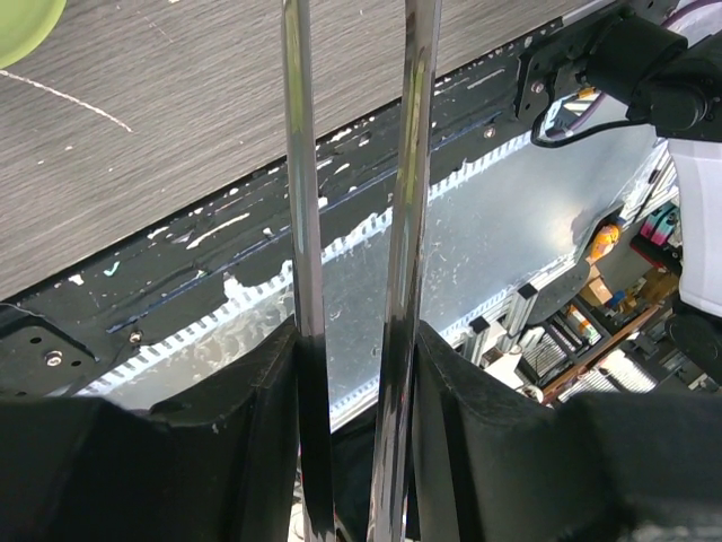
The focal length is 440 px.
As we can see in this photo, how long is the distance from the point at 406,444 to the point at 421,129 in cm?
8.5

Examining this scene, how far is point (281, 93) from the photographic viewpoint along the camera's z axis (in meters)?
0.27

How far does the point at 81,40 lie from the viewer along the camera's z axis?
196 millimetres

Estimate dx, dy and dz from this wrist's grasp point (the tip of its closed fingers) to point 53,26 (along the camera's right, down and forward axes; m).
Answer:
(-0.120, -0.115, 0.025)

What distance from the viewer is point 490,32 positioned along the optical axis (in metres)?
0.33

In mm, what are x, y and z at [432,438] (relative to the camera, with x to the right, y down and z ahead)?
(15, 35, 92)

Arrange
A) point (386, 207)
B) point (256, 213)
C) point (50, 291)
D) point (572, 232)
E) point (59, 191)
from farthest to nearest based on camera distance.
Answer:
1. point (572, 232)
2. point (386, 207)
3. point (256, 213)
4. point (50, 291)
5. point (59, 191)

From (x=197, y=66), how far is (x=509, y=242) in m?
0.50

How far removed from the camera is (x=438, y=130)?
37.5 cm

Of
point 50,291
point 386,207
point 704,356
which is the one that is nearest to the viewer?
point 50,291

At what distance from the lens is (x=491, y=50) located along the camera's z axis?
34.6cm

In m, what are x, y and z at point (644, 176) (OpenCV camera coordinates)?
(0.493, -0.167, 0.763)

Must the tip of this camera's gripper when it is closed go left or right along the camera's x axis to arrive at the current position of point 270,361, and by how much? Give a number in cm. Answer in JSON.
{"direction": "left", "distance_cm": 1.9}

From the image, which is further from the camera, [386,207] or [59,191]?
[386,207]

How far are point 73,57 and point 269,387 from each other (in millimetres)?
200

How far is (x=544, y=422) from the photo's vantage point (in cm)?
4.3

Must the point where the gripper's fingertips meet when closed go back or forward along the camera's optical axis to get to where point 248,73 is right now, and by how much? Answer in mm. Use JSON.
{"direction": "forward", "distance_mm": 101}

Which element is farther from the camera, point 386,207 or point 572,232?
point 572,232

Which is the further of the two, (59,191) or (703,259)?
(703,259)

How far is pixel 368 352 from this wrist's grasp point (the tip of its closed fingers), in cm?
47.4

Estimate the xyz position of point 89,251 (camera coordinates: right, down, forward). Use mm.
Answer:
(-168, -13, 272)

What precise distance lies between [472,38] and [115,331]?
0.34 m

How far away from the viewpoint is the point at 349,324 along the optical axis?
0.52 meters

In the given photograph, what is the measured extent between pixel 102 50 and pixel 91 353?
0.727ft

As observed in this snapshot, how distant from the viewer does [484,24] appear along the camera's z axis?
0.32 metres

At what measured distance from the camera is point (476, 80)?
1.183 ft

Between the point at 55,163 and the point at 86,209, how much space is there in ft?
0.11
